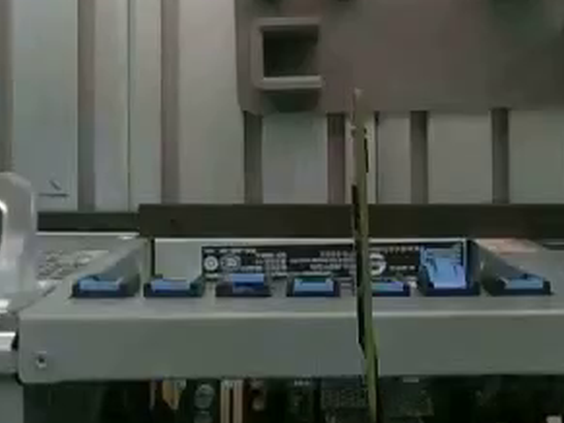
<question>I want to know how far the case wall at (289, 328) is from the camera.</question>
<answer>The camera is 20.3 centimetres from the case wall at (289, 328).</answer>
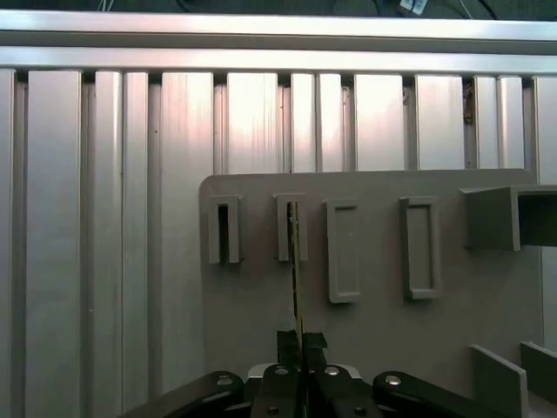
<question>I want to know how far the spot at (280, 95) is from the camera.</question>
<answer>The camera is 22.1 centimetres from the spot at (280, 95).</answer>
